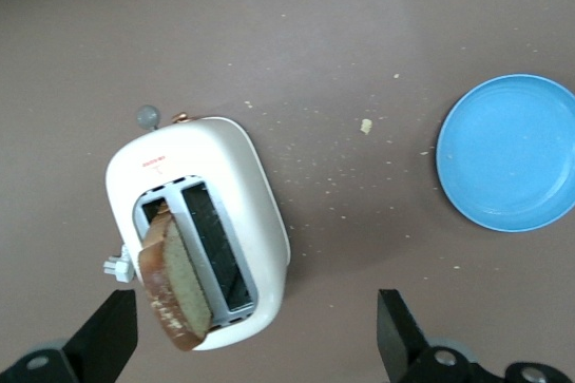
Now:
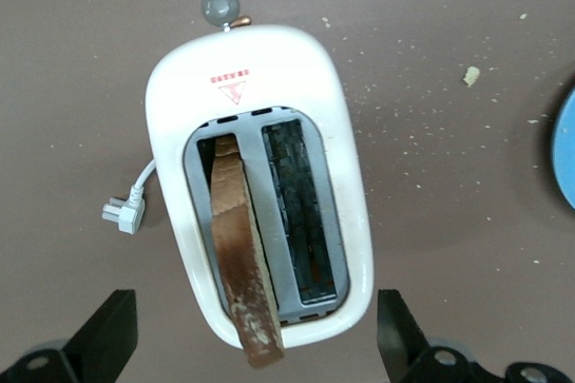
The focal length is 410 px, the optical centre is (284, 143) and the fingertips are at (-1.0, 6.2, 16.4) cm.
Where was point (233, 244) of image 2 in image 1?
[149, 264]
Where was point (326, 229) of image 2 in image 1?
[235, 255]
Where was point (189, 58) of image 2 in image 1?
[128, 153]
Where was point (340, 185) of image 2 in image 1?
[236, 222]
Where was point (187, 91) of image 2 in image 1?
[129, 174]
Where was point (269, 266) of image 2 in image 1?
[202, 285]
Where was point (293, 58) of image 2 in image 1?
[192, 143]
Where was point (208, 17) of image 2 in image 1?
[140, 124]
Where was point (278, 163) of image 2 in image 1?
[196, 213]
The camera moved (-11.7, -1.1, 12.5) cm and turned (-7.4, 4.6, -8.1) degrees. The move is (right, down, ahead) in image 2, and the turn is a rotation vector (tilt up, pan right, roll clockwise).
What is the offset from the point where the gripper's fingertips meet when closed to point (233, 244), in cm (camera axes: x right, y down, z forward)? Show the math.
Same point in image 1: (149, 264)
Lens distortion: small
Without the rotation = (149, 264) rotated by (7.4, -4.6, 8.1) degrees = (103, 189)
Disparity in x = 103 - 233 = -130 px
Pixels from centre = 103 - 284 = -181 px
Depth = (focal length * move right - pixels from centre * move ahead) / disparity = (410 * (-11.7) - (-181) * 12.5) / (-130) = (-4797 - (-2262.5)) / (-130) = -2534.5 / (-130) = 19.5 cm
Right of the camera = (x - centre x) * depth / focal length = (233 - 284) * 19.5 / 410 = -2.4 cm
Down from the camera = (y - centre y) * depth / focal length = (244 - 143) * 19.5 / 410 = 4.8 cm
From the fingertips = (right, down, depth) - fingertips = (-2.4, 4.8, 19.5) - (-1.0, 6.2, 16.4) = (-1.4, -1.4, 3.1) cm
Is that point where the fingertips would close? no
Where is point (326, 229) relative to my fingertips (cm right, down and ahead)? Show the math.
Same point in image 1: (235, 255)
Lens distortion: small
Without the rotation = (235, 255) rotated by (7.4, -4.6, 8.1) degrees = (191, 191)
Disparity in x = 191 - 326 = -135 px
Pixels from centre = 191 - 284 = -93 px
Depth = (focal length * move right - pixels from centre * move ahead) / disparity = (410 * (-11.7) - (-93) * 12.5) / (-135) = (-4797 - (-1162.5)) / (-135) = -3634.5 / (-135) = 26.9 cm
Right of the camera = (x - centre x) * depth / focal length = (326 - 284) * 26.9 / 410 = 2.8 cm
Down from the camera = (y - centre y) * depth / focal length = (229 - 143) * 26.9 / 410 = 5.6 cm
From the fingertips = (right, down, depth) - fingertips = (2.8, 5.6, 26.9) - (-1.0, 6.2, 16.4) = (3.8, -0.6, 10.5) cm
Is that point where the fingertips would close? no
